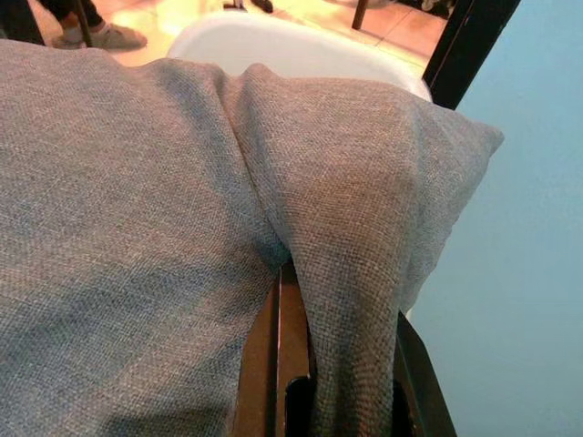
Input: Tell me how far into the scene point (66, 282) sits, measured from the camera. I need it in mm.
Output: 88 mm
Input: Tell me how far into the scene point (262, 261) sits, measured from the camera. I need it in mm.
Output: 108 mm
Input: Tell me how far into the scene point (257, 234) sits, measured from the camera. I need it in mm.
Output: 107 mm
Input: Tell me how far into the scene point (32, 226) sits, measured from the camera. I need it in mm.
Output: 92 mm
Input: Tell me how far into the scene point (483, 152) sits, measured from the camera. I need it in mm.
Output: 147 mm
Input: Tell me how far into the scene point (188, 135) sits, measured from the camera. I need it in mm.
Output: 121 mm
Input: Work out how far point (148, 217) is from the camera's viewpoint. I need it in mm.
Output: 103 mm
